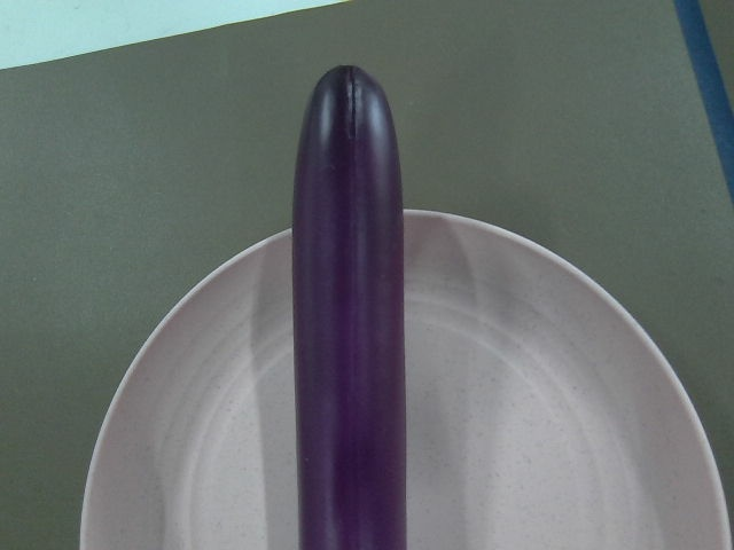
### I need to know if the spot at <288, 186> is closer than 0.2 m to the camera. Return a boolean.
False

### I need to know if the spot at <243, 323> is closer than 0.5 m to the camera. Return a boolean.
True

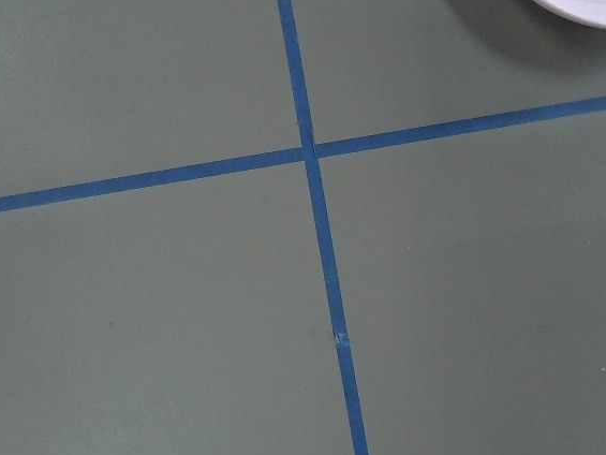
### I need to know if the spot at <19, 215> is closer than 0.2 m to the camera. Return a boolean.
False

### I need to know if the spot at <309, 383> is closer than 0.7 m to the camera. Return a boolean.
True

